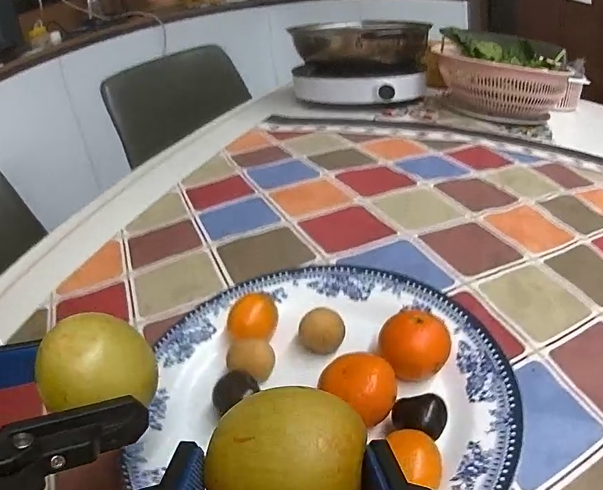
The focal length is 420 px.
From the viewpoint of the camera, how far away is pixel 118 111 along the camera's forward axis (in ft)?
2.460

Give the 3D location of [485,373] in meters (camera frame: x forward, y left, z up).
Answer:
(0.209, -0.102, -0.066)

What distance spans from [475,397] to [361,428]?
122 mm

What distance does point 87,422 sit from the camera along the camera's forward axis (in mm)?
115

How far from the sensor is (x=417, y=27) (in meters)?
0.638

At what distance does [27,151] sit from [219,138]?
572 millimetres

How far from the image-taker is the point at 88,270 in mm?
369

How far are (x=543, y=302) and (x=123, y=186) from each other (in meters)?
0.511

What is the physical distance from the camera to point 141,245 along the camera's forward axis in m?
0.394

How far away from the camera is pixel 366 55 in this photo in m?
0.646

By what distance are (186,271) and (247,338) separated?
12.2 centimetres

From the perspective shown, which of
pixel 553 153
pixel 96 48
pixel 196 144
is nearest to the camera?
pixel 553 153

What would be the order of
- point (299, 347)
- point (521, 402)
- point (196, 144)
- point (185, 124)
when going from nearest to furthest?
point (521, 402) → point (299, 347) → point (196, 144) → point (185, 124)

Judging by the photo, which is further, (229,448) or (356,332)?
(356,332)

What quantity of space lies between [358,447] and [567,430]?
0.522ft

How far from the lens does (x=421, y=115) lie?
0.663 meters

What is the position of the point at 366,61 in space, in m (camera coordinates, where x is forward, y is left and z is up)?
(0.659, -0.108, 0.313)

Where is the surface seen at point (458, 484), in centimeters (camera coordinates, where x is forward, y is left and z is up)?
(15.9, -7.3, -10.4)

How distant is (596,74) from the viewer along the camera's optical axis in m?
1.683

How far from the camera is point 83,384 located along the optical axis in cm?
12.8

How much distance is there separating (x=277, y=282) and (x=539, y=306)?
188 mm

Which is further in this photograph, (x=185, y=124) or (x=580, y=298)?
(x=185, y=124)

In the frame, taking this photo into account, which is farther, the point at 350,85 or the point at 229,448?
the point at 350,85
